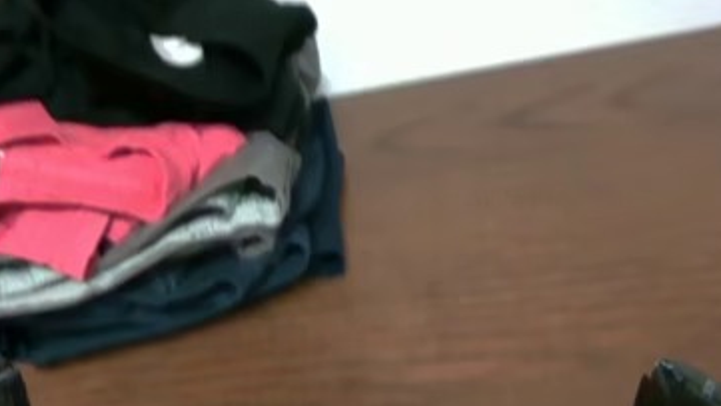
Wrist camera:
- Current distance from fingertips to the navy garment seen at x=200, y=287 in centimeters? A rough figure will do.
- Around 28 cm, I'd say.
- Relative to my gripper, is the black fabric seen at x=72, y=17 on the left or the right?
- Pretty sure it's left.
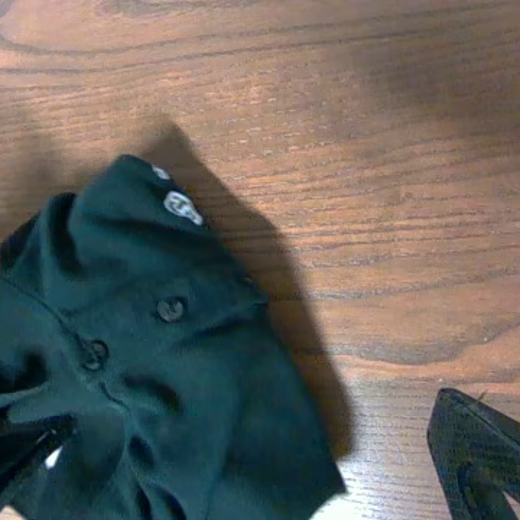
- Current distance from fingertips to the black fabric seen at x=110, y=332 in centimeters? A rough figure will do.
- Around 16 cm, I'd say.
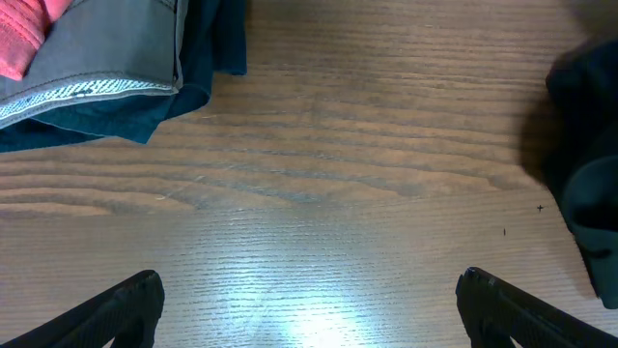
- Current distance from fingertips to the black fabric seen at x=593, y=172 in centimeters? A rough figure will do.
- Around 22 cm, I'd say.
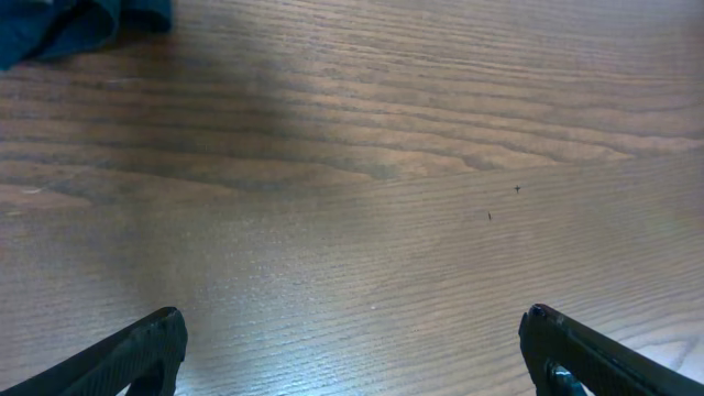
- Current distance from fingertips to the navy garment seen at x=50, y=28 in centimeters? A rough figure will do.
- Around 18 cm, I'd say.
